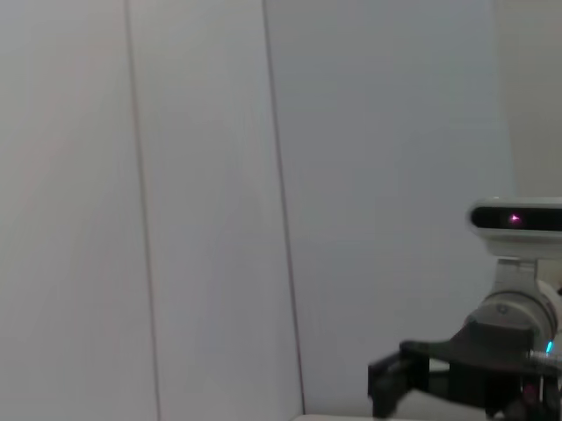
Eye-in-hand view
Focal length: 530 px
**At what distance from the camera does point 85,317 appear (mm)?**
528

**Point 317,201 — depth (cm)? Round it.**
94

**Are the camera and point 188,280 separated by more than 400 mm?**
Yes.

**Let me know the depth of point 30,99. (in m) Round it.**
0.49

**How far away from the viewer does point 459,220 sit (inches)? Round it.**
34

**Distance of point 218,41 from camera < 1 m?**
Yes.

